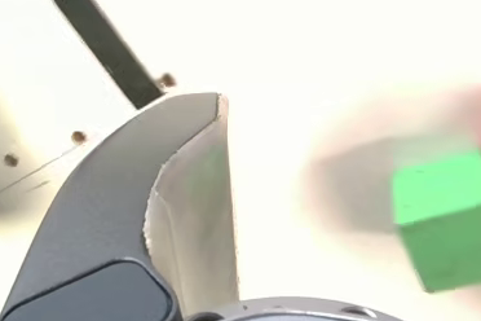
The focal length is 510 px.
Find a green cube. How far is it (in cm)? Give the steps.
Position in the image: (455, 228)
Edge pixels: (434, 160), (473, 282)
Span in pixels = sqrt((473 - 434)**2 + (282 - 160)**2) = 128 px
Real span ~ 5.4 cm
Distance from the camera = focal length * real span / span in pixels = 510 * 5.4 / 128 = 21.5 cm
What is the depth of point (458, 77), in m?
0.207
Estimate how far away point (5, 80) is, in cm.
26.3
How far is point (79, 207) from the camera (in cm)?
8.3
